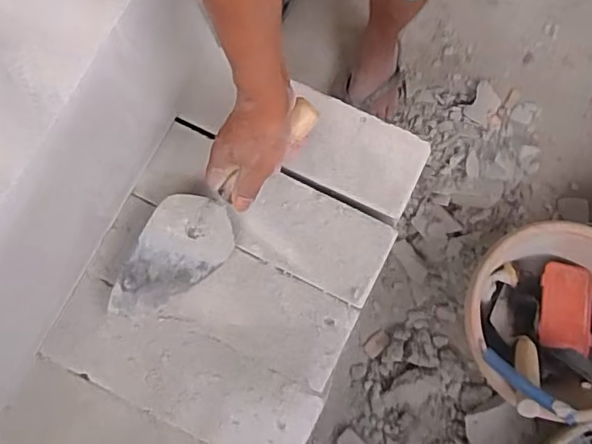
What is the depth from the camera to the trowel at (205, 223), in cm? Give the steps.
Edge pixels: (111, 313), (316, 109)
Physical size across the view ≈ 31.1 cm
Apparent size = √((316 − 111)² + (313 − 109)²) = 289 px
Focal length ≈ 560 px
Depth = focal length × physical size / apparent size = 560 × 31.1 / 289 = 60.3 cm
